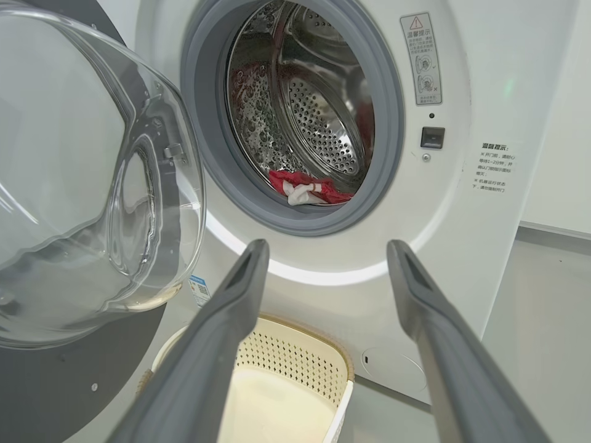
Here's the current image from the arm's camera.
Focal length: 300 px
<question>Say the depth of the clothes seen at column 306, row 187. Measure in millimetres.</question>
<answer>Roughly 474 millimetres.</answer>
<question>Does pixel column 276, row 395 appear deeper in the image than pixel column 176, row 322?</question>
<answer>nope</answer>
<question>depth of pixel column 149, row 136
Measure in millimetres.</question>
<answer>About 302 millimetres from the camera.</answer>
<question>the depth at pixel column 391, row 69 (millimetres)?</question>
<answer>282 millimetres from the camera.</answer>
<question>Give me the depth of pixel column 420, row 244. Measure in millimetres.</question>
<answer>Estimated at 327 millimetres.</answer>
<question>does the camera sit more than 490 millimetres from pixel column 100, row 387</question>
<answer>nope</answer>
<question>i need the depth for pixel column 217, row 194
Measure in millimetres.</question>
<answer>Looks like 493 millimetres.</answer>
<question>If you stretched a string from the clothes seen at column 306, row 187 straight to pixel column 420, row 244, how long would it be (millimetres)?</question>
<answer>Roughly 206 millimetres in a straight line.</answer>
